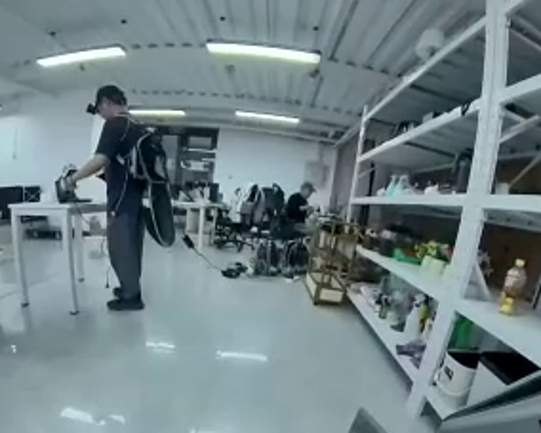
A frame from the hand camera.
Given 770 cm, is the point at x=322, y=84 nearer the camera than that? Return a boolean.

true

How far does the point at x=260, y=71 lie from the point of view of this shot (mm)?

Close to 4463 mm.

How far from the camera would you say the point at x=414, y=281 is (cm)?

Maybe 132.3 cm.

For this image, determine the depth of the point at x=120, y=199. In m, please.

Roughly 1.851 m from the viewpoint.

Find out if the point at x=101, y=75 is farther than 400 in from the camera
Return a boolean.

false

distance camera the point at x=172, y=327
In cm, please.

The point at x=172, y=327 sits about 174.0 cm away.

